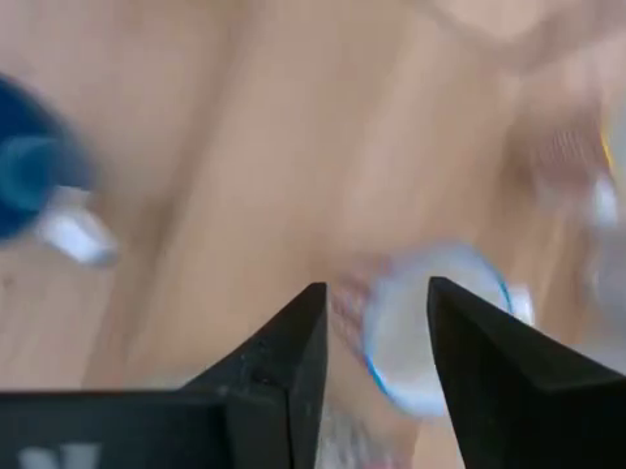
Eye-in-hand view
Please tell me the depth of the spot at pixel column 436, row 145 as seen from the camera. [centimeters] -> 36.2
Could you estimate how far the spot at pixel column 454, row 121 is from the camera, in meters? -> 0.365
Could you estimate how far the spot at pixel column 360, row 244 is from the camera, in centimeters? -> 35.1
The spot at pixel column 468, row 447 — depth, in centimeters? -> 8.0
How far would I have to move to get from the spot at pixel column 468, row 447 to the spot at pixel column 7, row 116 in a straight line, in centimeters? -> 25.9
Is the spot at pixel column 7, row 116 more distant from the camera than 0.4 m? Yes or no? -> no
